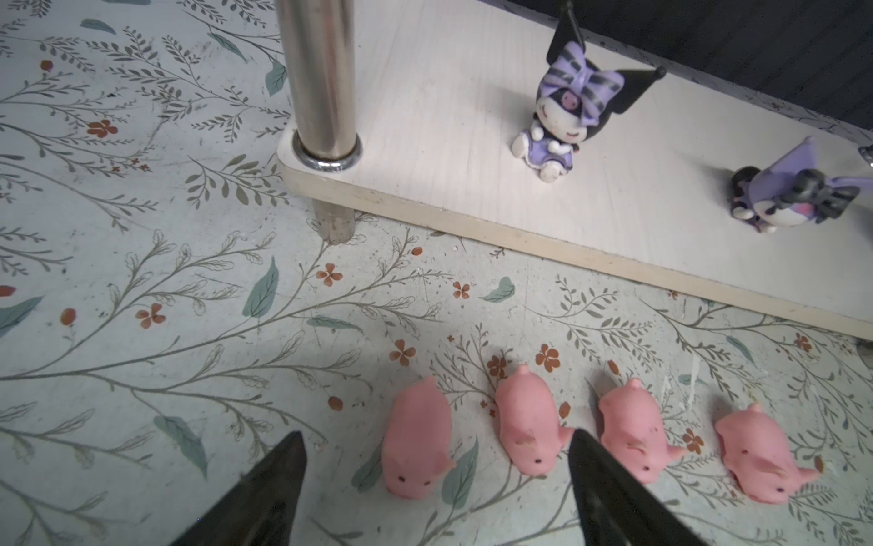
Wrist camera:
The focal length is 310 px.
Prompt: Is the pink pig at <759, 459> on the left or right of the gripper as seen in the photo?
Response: From what I can see, right.

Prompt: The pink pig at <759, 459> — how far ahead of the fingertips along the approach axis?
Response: About 5.0 centimeters.

